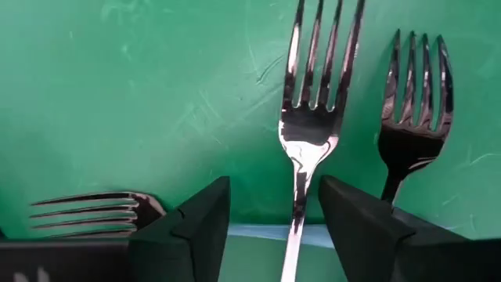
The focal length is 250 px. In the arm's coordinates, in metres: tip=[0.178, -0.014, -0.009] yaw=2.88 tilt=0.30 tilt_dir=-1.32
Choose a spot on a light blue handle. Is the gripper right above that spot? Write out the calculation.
Light blue handle: at (250, 233)
Where the gripper would land: (276, 187)
Error right in the image ≈ -0.010 m
Error up in the image ≈ -0.019 m
Image right, in the arm's axes = (cos(yaw), sin(yaw)) = (cos(2.88), sin(2.88)) = (-0.966, 0.259)
Image up, in the arm's axes = (-sin(yaw), cos(yaw)) = (-0.259, -0.966)
Move = error right × image right + error up × image up = -0.010 × (-0.966, 0.259) + (-0.019) × (-0.259, -0.966) = (0.015, 0.016) m
Goal = tip + move = (0.178, -0.014) + (0.015, 0.016) = (0.193, 0.002) m
Distance to move = √(0.015² + 0.016²) = 0.022 m
Lined up (within 0.02 m)? 0.022 ≥ 0.02, so no
